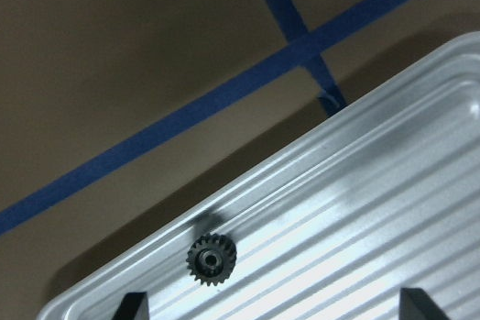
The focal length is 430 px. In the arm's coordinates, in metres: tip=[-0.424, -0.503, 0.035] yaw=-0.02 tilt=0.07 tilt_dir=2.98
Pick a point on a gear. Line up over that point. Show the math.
Gear: at (211, 259)
Spot straight below the gripper: (271, 262)
Offset right in the image: about -0.027 m
Offset up in the image: about 0.004 m
Image right, in the arm's axes = (cos(yaw), sin(yaw)) = (cos(-0.02), sin(-0.02)) = (1.000, -0.020)
Image up, in the arm's axes = (-sin(yaw), cos(yaw)) = (0.020, 1.000)
Move = offset right * image right + offset up * image up = -0.027 * (1.000, -0.020) + 0.004 * (0.020, 1.000) = (-0.027, 0.005) m
New position = tip + move = (-0.424, -0.503) + (-0.027, 0.005) = (-0.451, -0.498) m
Distance to move = sqrt((-0.027)^2 + 0.005^2) = 0.027 m
Lined up to begin with (within 0.02 m)? 0.027 >= 0.02, so no
